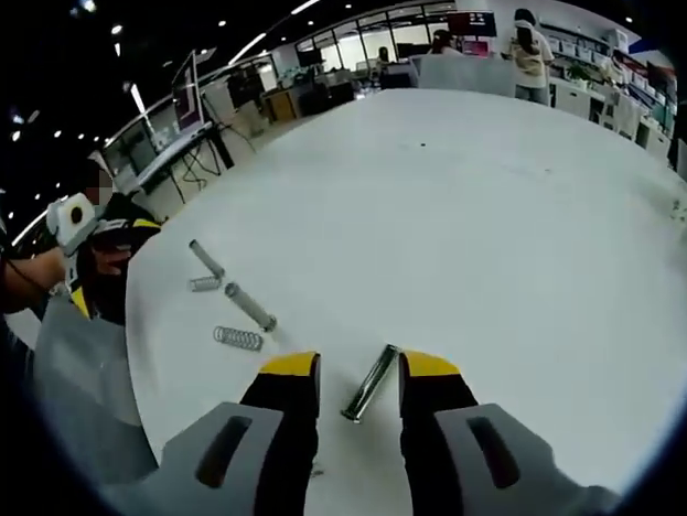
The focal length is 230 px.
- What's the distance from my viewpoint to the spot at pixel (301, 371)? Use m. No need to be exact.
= 0.09
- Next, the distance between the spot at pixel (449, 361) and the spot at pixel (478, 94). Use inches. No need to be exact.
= 38
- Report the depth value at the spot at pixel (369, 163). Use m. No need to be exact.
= 0.36
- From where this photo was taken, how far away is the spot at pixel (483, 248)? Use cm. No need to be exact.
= 19
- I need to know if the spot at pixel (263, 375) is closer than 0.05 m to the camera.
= nope
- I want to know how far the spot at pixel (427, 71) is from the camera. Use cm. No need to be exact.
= 78
